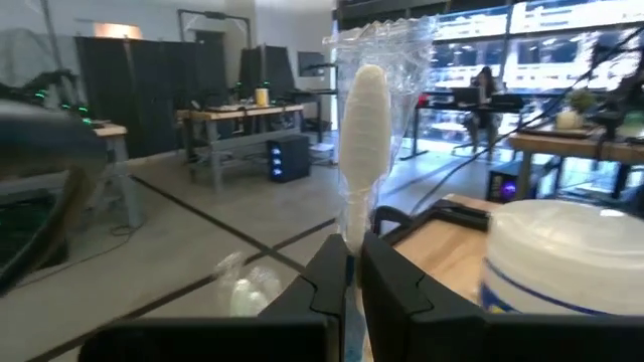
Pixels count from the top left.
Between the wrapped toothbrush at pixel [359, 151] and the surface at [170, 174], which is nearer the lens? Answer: wrapped toothbrush at pixel [359, 151]
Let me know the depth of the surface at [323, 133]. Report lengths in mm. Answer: 5416
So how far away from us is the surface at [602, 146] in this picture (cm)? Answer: 143.8
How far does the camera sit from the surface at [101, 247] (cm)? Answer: 259.4
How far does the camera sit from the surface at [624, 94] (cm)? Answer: 143.2
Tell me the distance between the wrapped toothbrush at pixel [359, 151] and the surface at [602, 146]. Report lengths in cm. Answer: 183.3
